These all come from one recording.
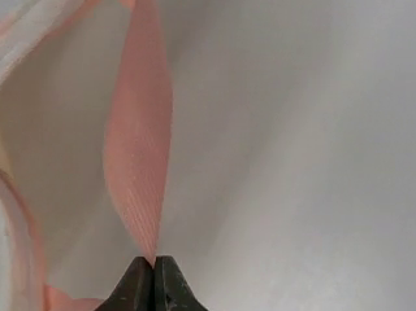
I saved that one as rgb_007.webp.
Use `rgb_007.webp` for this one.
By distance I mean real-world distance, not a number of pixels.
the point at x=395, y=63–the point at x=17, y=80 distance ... 24.2cm.
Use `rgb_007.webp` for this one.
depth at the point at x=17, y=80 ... 33.8cm.
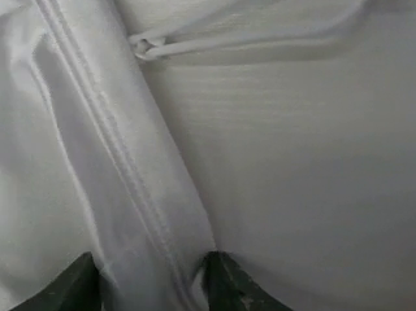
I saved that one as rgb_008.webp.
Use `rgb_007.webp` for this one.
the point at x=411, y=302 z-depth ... 32.5cm.
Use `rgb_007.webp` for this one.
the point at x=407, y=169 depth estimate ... 32.4cm.
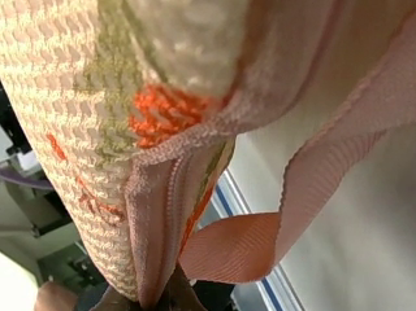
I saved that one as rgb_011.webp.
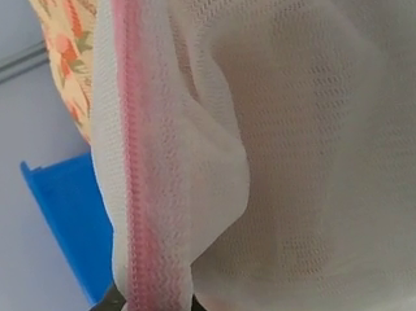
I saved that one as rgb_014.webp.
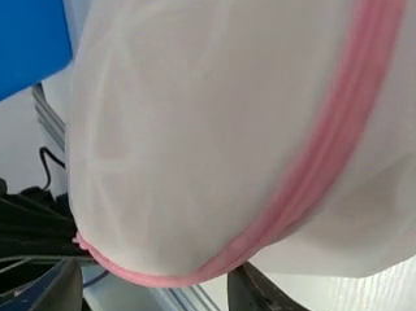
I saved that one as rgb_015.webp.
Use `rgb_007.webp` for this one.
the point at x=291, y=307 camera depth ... 32.6cm.
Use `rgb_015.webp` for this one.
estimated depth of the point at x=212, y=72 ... 13.8cm.
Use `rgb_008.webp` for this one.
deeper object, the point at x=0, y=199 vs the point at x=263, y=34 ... The point at x=0, y=199.
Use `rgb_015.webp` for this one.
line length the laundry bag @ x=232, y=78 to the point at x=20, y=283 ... 15.7cm.
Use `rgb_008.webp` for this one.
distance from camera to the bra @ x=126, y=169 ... 13.7cm.
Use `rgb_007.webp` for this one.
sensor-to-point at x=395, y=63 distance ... 32.3cm.
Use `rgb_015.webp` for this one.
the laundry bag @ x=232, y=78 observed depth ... 13.4cm.
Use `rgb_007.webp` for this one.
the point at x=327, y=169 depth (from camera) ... 32.3cm.
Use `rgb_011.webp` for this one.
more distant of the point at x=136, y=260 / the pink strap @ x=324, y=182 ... The pink strap @ x=324, y=182.
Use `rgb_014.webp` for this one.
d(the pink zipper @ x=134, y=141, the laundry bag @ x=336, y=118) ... 6.8cm.
